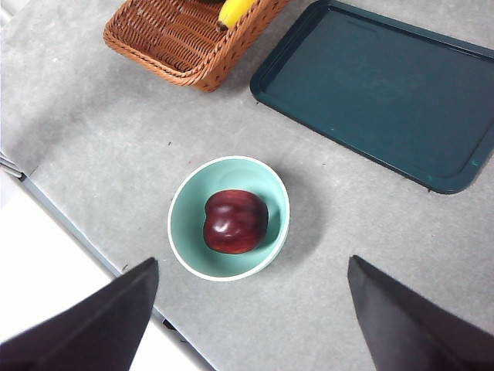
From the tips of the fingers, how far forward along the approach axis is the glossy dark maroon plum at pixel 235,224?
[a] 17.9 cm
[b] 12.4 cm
[a]
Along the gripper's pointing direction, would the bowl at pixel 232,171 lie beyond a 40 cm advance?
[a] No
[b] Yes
[a]
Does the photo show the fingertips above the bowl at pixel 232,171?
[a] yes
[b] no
[b]
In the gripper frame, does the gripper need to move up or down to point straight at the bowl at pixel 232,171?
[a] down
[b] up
[a]
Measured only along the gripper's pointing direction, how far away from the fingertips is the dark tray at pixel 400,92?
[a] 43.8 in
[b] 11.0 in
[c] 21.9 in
[b]
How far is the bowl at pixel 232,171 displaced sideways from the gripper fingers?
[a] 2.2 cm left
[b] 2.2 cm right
[a]
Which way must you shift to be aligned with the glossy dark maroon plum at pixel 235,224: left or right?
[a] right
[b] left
[b]
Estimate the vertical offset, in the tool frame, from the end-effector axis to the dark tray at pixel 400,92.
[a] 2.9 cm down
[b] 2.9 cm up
[b]
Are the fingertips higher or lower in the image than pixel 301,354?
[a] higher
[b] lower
[a]
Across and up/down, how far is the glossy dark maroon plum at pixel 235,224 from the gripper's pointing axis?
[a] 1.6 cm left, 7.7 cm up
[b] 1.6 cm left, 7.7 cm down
[b]
